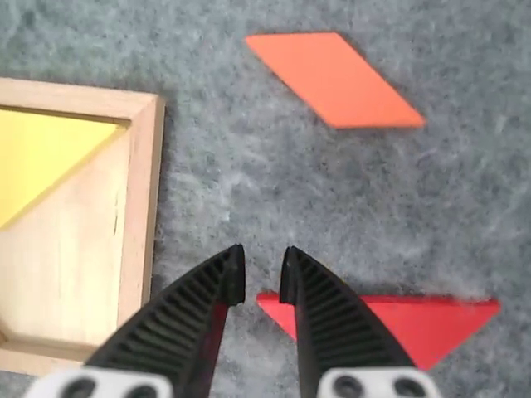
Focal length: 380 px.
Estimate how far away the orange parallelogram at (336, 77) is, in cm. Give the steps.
Actual span ≈ 2.6 cm
Endpoints: (310, 106), (360, 54)
Span in the image = √((360 - 310)² + (106 - 54)²) = 72 px
Depth = focal length · actual span / span in the image = 380 · 2.6 / 72 = 13.7 cm
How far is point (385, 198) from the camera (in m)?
0.15
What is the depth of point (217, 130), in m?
0.15
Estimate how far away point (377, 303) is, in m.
0.15
